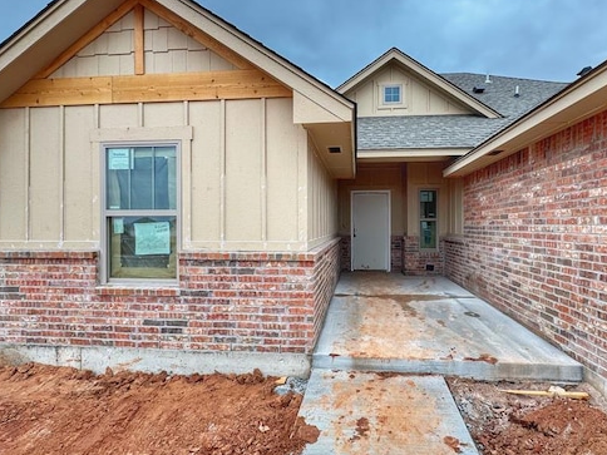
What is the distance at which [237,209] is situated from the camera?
372cm

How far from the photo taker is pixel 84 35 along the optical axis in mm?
3964

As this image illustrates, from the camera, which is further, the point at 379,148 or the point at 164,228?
the point at 379,148

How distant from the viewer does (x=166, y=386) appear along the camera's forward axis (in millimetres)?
3585

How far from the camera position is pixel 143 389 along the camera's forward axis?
3569 millimetres

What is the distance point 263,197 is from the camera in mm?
3669

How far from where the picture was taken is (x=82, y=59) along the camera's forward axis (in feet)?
13.1

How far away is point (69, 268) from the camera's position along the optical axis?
3992mm

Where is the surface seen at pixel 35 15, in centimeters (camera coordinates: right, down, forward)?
(-270, -216, 365)

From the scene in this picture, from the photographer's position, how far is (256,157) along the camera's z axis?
12.1 ft

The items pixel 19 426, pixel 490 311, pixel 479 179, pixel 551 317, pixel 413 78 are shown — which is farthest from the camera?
pixel 413 78

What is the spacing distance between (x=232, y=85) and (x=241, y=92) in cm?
12

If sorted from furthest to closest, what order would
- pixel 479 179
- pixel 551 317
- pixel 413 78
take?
1. pixel 413 78
2. pixel 479 179
3. pixel 551 317

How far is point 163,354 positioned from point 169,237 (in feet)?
4.21

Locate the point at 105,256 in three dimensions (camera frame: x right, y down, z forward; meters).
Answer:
(-2.21, 0.33, 4.00)

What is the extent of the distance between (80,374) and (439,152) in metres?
6.86

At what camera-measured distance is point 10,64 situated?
12.3 feet

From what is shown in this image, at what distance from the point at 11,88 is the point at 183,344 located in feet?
11.3

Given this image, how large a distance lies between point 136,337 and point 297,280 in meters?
1.93

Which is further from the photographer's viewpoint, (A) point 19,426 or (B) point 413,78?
(B) point 413,78

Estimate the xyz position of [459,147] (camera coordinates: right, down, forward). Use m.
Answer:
(3.28, -1.67, 6.75)

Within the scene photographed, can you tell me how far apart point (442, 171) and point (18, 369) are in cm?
843

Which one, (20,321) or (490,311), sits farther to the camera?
(490,311)
